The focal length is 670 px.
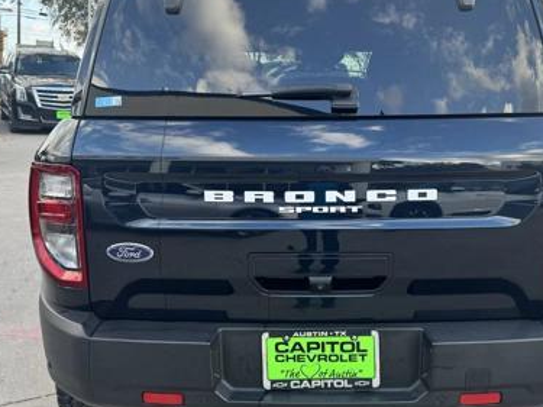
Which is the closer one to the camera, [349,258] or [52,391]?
[349,258]

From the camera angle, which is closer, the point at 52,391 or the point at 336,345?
the point at 336,345

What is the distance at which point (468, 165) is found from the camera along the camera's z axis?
214 centimetres

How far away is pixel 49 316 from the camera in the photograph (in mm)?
2374

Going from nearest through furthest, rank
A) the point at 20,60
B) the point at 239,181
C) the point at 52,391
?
the point at 239,181
the point at 52,391
the point at 20,60

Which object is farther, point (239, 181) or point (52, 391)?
point (52, 391)

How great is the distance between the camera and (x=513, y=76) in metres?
2.28

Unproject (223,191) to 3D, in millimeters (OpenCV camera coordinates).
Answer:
(-153, -38, 2171)

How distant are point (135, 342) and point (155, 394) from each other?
0.19 meters

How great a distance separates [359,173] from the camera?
213 centimetres

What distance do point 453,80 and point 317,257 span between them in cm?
77

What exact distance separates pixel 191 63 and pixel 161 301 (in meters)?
0.82

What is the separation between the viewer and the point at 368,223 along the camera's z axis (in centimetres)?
215

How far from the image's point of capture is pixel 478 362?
7.01ft

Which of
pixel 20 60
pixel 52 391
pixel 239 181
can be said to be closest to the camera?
pixel 239 181

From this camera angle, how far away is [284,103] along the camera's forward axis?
226 cm

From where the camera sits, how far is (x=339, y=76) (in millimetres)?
2304

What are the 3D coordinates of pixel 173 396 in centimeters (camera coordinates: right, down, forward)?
(-32, 63, 223)

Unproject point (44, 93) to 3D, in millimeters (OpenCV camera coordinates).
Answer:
(-5123, -2489, 15371)

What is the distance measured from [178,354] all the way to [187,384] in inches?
4.3

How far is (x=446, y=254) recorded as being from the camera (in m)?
2.16

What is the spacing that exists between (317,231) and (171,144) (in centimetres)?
55

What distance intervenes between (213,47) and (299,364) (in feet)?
3.68
